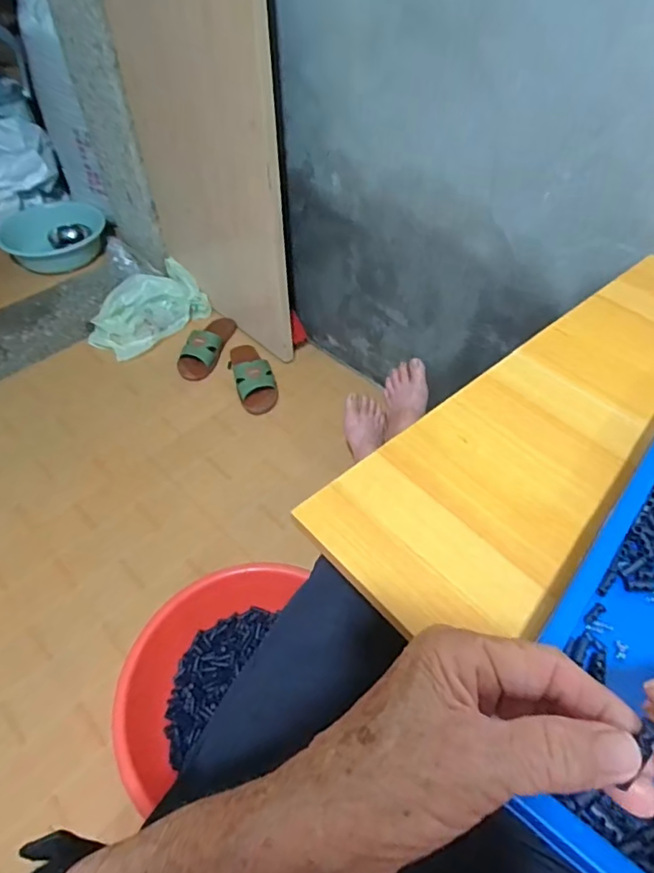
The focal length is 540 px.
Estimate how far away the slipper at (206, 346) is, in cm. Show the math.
Opposite edges: (221, 317), (186, 380)
Physical size across the line of sight ~ 17.7 cm
Size in pixels = sqrt((221 - 186)**2 + (380 - 317)**2) = 72 px
Distance from the camera = focal length * physical size / size in pixels = 540 * 17.7 / 72 = 132.8 cm
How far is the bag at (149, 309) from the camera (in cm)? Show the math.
Opposite edges: (88, 342), (196, 282)
Physical size across the line of sight ~ 32.5 cm
Size in pixels = sqrt((196 - 88)**2 + (342 - 282)**2) = 124 px
Distance from the camera = focal length * physical size / size in pixels = 540 * 32.5 / 124 = 141.5 cm
